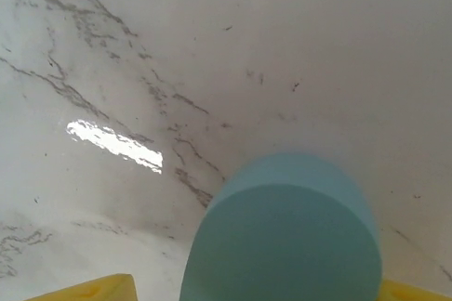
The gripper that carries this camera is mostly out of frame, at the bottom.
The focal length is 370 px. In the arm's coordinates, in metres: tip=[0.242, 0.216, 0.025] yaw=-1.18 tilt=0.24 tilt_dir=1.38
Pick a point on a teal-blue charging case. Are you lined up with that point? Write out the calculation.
Teal-blue charging case: at (281, 270)
Going straight down, the gripper lands at: (249, 287)
Error right in the image ≈ 0.009 m
Error up in the image ≈ 0.015 m
Image right, in the arm's axes = (cos(yaw), sin(yaw)) = (cos(-1.18), sin(-1.18)) = (0.381, -0.925)
Image up, in the arm's axes = (-sin(yaw), cos(yaw)) = (0.925, 0.381)
Move = error right × image right + error up × image up = 0.009 × (0.381, -0.925) + 0.015 × (0.925, 0.381) = (0.017, -0.003) m
Target = tip + move = (0.242, 0.216) + (0.017, -0.003) = (0.259, 0.213) m
Distance to move = √(0.017² + (-0.003)²) = 0.017 m
Lined up (within 0.02 m)? 0.017 < 0.02, so yes
